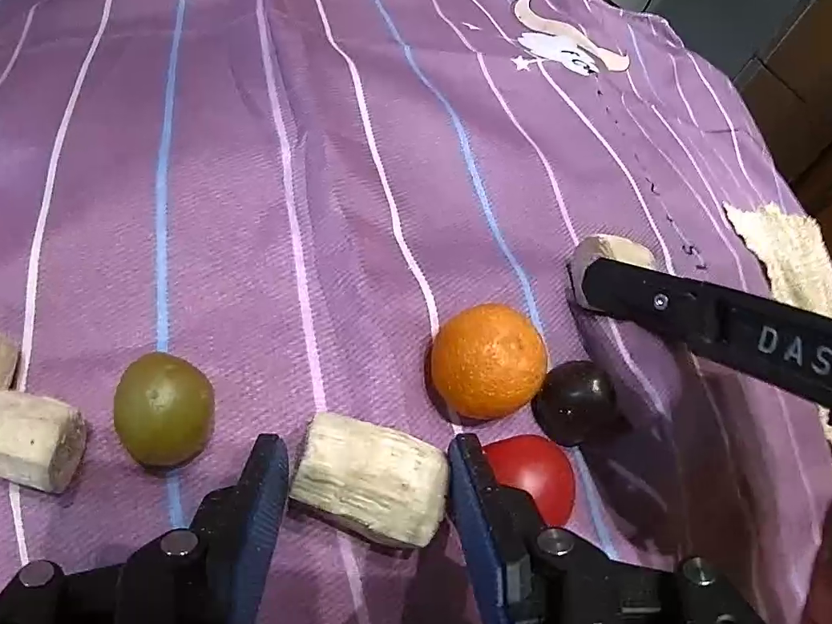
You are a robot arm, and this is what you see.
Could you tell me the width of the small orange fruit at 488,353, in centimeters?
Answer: 3.3 centimeters
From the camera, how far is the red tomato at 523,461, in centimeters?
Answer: 11.7 centimeters
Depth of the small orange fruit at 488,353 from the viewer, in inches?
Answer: 5.1 inches
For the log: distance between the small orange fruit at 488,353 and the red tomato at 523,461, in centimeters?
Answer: 3.0 centimeters
